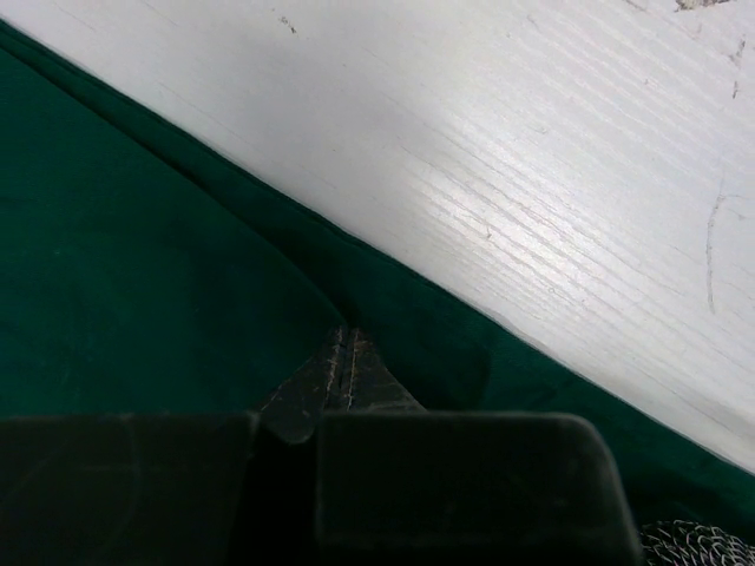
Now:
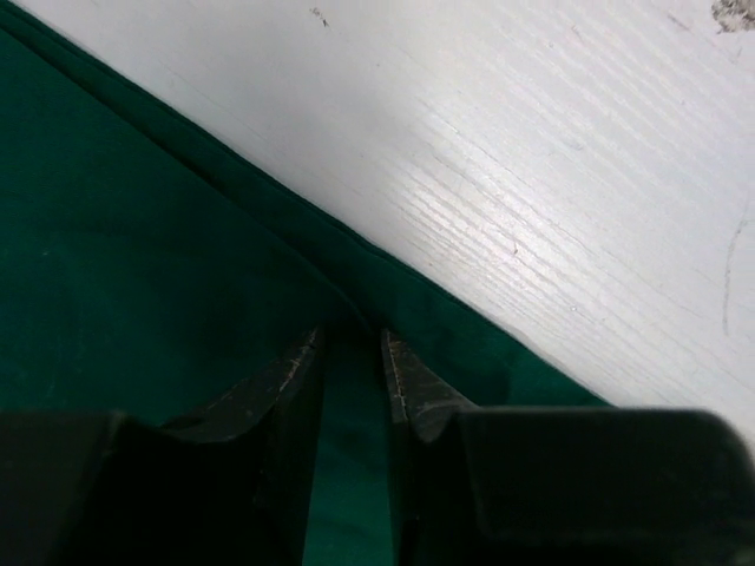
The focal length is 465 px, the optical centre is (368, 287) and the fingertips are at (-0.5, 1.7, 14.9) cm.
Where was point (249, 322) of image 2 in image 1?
[237, 311]
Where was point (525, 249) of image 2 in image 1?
[498, 233]
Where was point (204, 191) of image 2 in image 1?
[192, 191]
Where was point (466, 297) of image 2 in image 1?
[443, 282]
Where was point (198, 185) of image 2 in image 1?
[187, 186]
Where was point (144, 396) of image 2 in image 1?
[147, 382]
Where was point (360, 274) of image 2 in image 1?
[339, 262]
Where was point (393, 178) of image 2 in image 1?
[366, 171]
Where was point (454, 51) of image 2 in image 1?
[414, 46]
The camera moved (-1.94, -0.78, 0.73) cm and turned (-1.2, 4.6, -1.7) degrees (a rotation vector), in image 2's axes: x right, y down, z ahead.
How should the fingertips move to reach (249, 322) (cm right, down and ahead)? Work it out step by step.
Match in image 1: (237, 311)
Lens distortion: small
With the camera's turn undone = (237, 311) rotated by (1.2, -4.6, 1.7) degrees = (195, 297)
Disparity in x = 195 - 249 = -54 px
Pixels from centre = 195 - 368 = -173 px
Depth = (focal length * move right - pixels from centre * move ahead) / disparity = (465 * (-1.94) - (-173) * 0.73) / (-54) = (-902.1 - (-126.29)) / (-54) = -775.81 / (-54) = 14.4 cm
Right of the camera = (x - centre x) * depth / focal length = (249 - 368) * 14.4 / 465 = -3.7 cm
Down from the camera = (y - centre y) * depth / focal length = (322 - 287) * 14.4 / 465 = 1.1 cm
Offset = (right, down, depth) - fingertips = (-3.7, 1.1, 14.4) - (-0.5, 1.7, 14.9) = (-3.2, -0.6, -0.5) cm
Is that point where the fingertips would close? maybe
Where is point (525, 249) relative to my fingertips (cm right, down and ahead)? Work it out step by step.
Match in image 1: (498, 233)
Lens distortion: small
With the camera's turn undone = (498, 233) rotated by (1.2, -4.6, 1.7) degrees = (460, 227)
Disparity in x = 460 - 525 = -65 px
Pixels from centre = 460 - 368 = 92 px
Depth = (focal length * move right - pixels from centre * move ahead) / disparity = (465 * (-1.94) - 92 * 0.73) / (-65) = (-902.1 - 67.16) / (-65) = -969.26 / (-65) = 14.9 cm
Right of the camera = (x - centre x) * depth / focal length = (525 - 368) * 14.9 / 465 = 5.0 cm
Down from the camera = (y - centre y) * depth / focal length = (249 - 287) * 14.9 / 465 = -1.2 cm
Offset = (right, down, depth) - fingertips = (5.0, -1.2, 14.9) - (-0.5, 1.7, 14.9) = (5.5, -2.9, 0.0) cm
Is that point where the fingertips would close? no
